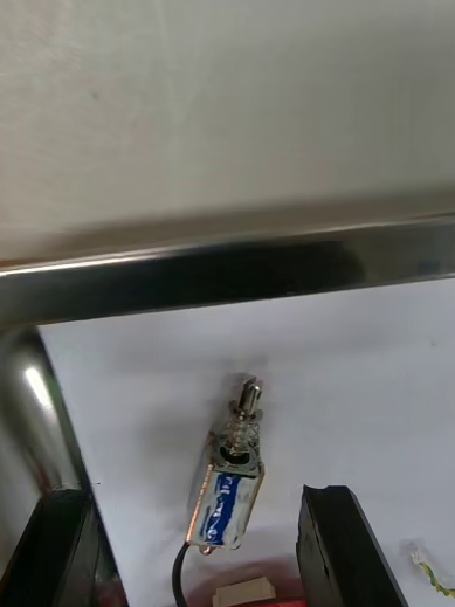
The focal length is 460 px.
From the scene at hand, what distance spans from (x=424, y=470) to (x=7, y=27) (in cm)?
16.2

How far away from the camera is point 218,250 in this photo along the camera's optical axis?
76mm

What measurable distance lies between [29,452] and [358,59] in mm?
125

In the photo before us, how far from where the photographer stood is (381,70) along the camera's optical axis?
9.2cm

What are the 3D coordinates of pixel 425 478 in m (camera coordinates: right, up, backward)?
(0.063, -0.056, -0.152)

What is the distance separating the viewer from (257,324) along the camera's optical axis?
0.384 ft

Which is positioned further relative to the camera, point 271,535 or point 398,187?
point 271,535

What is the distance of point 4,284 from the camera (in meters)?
0.075

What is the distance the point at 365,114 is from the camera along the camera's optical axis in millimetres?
96

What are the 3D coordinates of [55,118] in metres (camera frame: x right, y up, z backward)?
(-0.035, 0.038, -0.090)

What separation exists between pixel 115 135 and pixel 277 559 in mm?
150

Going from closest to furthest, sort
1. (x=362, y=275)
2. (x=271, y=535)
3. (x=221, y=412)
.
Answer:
(x=362, y=275) → (x=221, y=412) → (x=271, y=535)

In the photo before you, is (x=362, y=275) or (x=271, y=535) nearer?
(x=362, y=275)

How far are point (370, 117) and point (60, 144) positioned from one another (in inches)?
2.56

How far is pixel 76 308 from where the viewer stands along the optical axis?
0.078m

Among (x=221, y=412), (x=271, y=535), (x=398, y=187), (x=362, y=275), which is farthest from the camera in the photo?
(x=271, y=535)

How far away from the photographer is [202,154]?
0.316 feet

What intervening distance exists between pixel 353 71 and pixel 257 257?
46mm

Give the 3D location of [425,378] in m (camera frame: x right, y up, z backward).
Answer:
(0.055, -0.021, -0.131)

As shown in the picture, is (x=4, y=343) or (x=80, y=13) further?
(x=4, y=343)

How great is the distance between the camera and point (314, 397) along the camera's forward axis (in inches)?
5.14

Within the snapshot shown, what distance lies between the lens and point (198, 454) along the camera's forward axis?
0.137 metres

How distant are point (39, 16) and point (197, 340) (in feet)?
0.255
